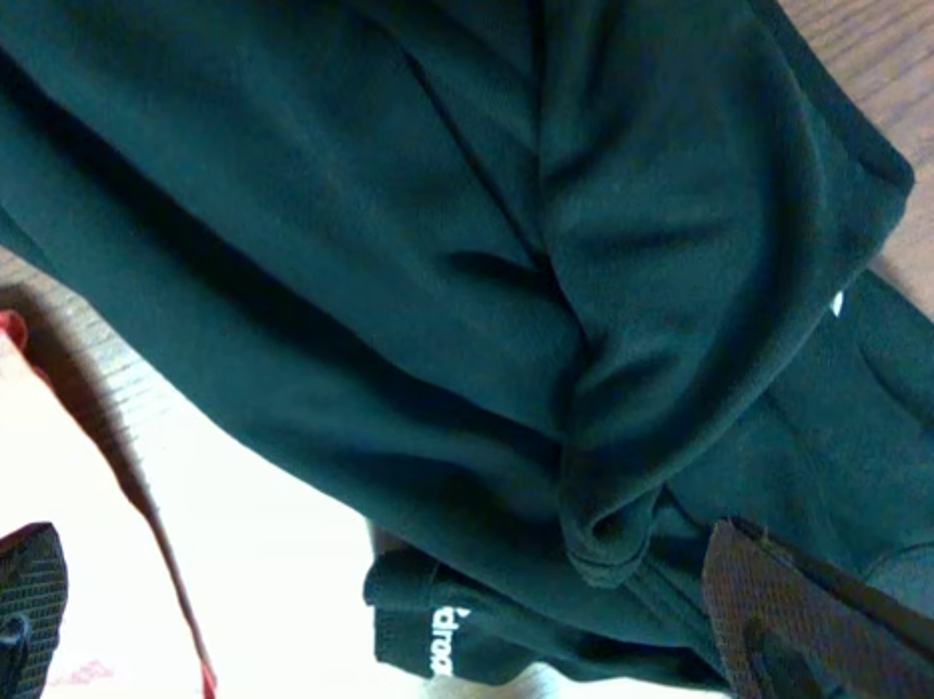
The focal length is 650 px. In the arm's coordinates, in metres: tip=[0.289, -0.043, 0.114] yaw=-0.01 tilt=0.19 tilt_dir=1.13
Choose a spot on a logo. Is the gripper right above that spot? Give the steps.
Logo: pixel (445, 625)
Going straight down, the gripper lands at: (350, 343)
Offset right in the picture ≈ 0.035 m
Offset up in the picture ≈ -0.111 m
Picture right, in the arm's axes = (cos(yaw), sin(yaw)) = (cos(-0.01), sin(-0.01)) = (1.000, -0.010)
Picture up, in the arm's axes = (-sin(yaw), cos(yaw)) = (0.010, 1.000)
Move = offset right * picture right + offset up * picture up = 0.035 * (1.000, -0.010) + (-0.111) * (0.010, 1.000) = (0.034, -0.111) m
Goal = tip + move = (0.289, -0.043) + (0.034, -0.111) = (0.323, -0.154) m
Distance to move = sqrt(0.034^2 + (-0.111)^2) = 0.116 m
Lined up (within 0.02 m)? 0.116 >= 0.02, so no
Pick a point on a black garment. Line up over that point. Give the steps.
Black garment: pixel (472, 221)
Going straight down, the gripper lands at: (350, 343)
Offset right in the picture ≈ 0.039 m
Offset up in the picture ≈ 0.040 m
Picture right, in the arm's axes = (cos(yaw), sin(yaw)) = (cos(-0.01), sin(-0.01)) = (1.000, -0.010)
Picture up, in the arm's axes = (-sin(yaw), cos(yaw)) = (0.010, 1.000)
Move = offset right * picture right + offset up * picture up = 0.039 * (1.000, -0.010) + 0.040 * (0.010, 1.000) = (0.039, 0.040) m
Goal = tip + move = (0.289, -0.043) + (0.039, 0.040) = (0.328, -0.003) m
Distance to move = sqrt(0.039^2 + 0.040^2) = 0.056 m
Lined up already (within 0.02 m)? 0.056 >= 0.02, so no
